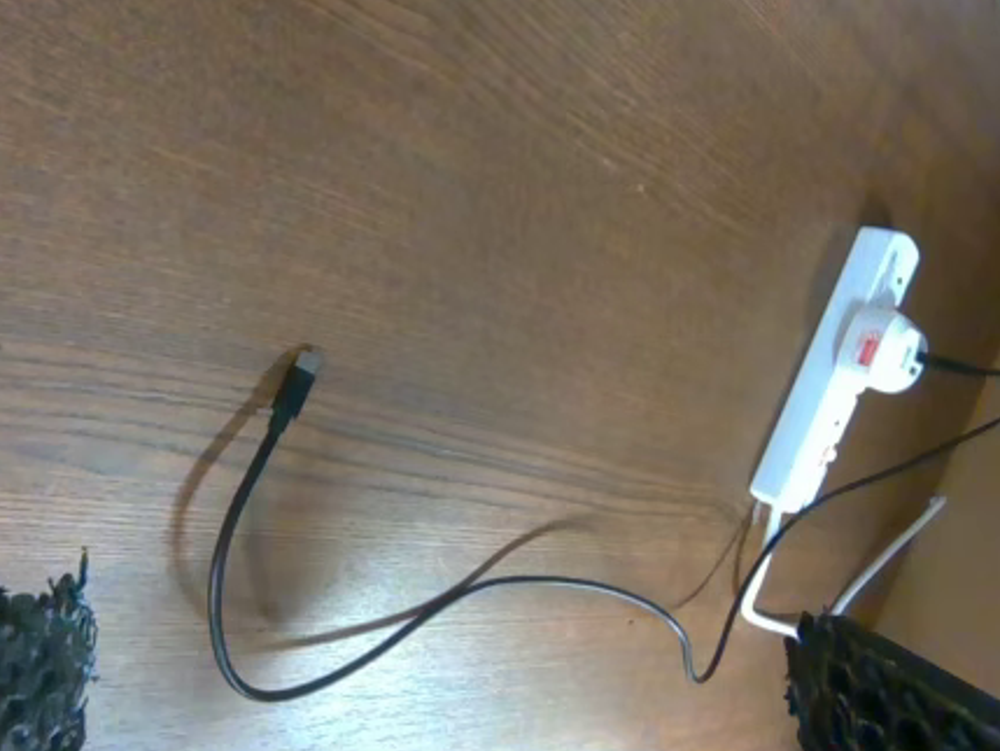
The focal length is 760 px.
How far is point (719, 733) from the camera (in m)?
0.66
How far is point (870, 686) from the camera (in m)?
0.09
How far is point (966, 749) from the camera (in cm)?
7.0
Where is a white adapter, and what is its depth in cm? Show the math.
Pixel: (861, 358)
Edge pixels: (799, 509), (913, 246)
Size in pixels = sqrt((913 - 799)^2 + (509 - 246)^2) = 287 px
True size ≈ 20.1 cm
Distance = focal length * true size / size in pixels = 760 * 20.1 / 287 = 53.2 cm
